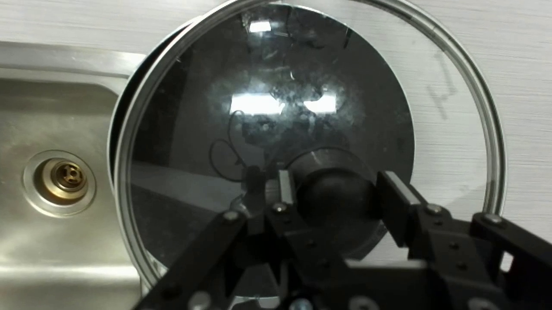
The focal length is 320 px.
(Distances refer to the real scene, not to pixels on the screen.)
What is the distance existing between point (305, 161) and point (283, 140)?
39 mm

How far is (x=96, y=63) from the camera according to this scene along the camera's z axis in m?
0.312

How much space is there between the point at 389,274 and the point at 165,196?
5.91 inches

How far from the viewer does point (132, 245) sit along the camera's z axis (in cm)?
20.3

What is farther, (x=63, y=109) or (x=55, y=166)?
(x=55, y=166)

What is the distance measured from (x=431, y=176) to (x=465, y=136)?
0.202ft

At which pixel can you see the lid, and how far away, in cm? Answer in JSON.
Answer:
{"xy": [453, 107], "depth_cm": 36.8}

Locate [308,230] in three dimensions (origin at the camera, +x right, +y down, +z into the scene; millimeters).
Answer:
(10, 25, 104)

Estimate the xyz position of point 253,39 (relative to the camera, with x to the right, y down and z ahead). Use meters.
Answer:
(-0.014, -0.071, 0.194)

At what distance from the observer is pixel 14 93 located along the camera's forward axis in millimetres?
464

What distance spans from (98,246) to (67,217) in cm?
7.3

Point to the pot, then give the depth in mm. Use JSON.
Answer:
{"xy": [133, 90], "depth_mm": 198}

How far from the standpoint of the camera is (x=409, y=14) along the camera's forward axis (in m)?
0.196

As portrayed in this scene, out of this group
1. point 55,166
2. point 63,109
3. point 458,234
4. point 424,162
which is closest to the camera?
point 458,234

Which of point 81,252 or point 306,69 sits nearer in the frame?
point 306,69

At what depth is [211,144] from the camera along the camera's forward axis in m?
0.199

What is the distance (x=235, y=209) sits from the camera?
7.99 inches

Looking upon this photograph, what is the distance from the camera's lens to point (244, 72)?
195 mm

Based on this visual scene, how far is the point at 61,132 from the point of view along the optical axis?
19.71 inches
